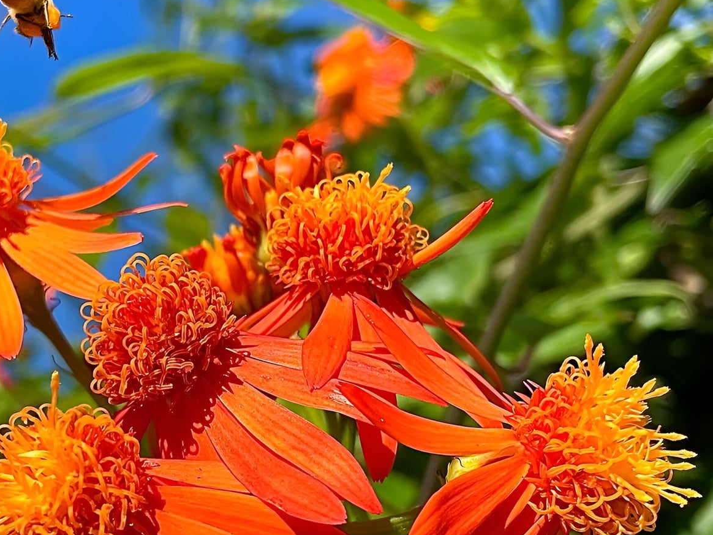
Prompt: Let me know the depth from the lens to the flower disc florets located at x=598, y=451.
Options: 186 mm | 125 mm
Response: 125 mm

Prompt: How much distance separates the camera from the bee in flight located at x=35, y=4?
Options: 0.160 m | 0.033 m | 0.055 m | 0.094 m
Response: 0.160 m

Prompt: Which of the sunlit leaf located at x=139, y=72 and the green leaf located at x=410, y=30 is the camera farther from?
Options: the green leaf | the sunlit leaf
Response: the sunlit leaf

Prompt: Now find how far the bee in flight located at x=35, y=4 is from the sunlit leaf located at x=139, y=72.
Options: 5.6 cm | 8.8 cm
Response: 5.6 cm

